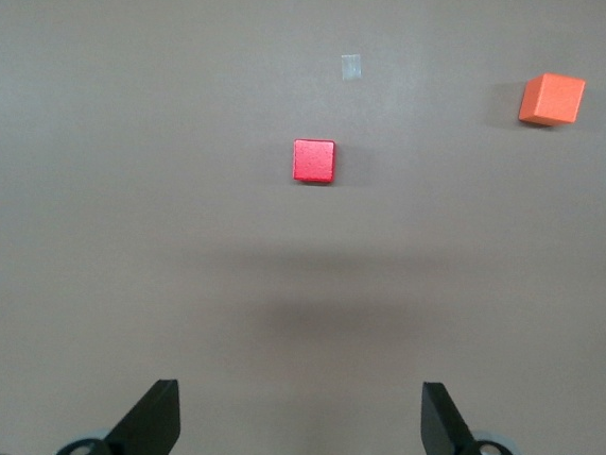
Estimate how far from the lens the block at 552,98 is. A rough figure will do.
roughly 47cm

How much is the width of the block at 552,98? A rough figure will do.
roughly 6cm

